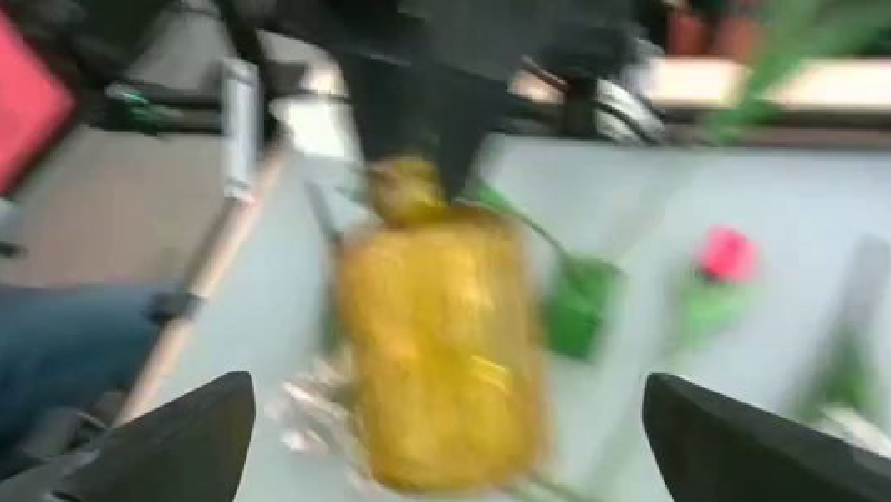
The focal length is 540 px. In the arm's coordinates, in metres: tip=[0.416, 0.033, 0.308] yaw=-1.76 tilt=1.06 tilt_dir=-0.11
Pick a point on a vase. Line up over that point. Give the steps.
Vase: pixel (438, 342)
Going straight down, the gripper lands at: (466, 486)
Offset right in the image: about -0.004 m
Offset up in the image: about 0.031 m
Image right, in the arm's axes = (cos(yaw), sin(yaw)) = (cos(-1.76), sin(-1.76)) = (-0.188, -0.982)
Image up, in the arm's axes = (-sin(yaw), cos(yaw)) = (0.982, -0.188)
Move = offset right * image right + offset up * image up = -0.004 * (-0.188, -0.982) + 0.031 * (0.982, -0.188) = (0.031, -0.002) m
Goal = tip + move = (0.416, 0.033) + (0.031, -0.002) = (0.447, 0.031) m
Length of the move = sqrt(0.031^2 + (-0.002)^2) = 0.031 m
Lined up to begin with (within 0.02 m)? 0.031 >= 0.02, so no
